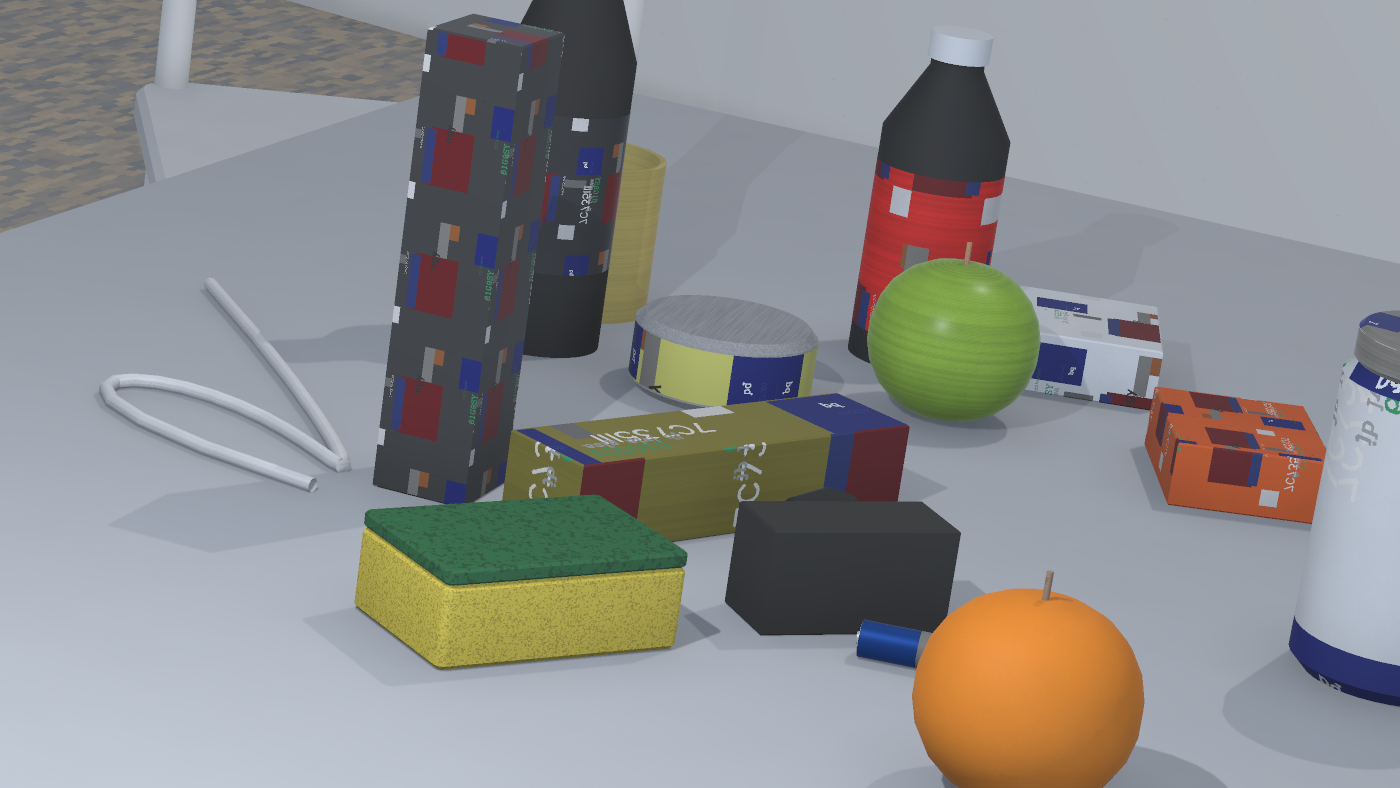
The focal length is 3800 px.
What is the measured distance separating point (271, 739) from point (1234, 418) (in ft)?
1.966

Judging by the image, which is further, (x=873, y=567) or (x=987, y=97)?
(x=987, y=97)

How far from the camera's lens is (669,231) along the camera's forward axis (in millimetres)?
2036

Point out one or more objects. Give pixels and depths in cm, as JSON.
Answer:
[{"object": "bottle", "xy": [934, 172], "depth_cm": 180.5}]

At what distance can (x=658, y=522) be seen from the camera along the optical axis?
1.530 metres

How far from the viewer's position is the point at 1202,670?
58.29 inches

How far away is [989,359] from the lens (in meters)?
1.724

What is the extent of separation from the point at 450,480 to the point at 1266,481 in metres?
0.379

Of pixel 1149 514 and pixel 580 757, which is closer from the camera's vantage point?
pixel 580 757

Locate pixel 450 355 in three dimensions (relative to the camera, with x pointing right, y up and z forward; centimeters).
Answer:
(-10.0, 1.5, 152.9)

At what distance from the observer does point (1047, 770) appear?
128.3cm

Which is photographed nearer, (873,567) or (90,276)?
(873,567)

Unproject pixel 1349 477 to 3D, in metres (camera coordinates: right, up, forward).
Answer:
(0.250, -0.032, 1.460)

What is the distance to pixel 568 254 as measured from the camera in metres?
1.758

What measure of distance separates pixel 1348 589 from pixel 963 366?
0.302 metres

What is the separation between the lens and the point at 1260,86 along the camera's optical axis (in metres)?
5.041

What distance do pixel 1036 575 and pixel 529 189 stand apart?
262mm

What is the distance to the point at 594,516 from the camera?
1.434m
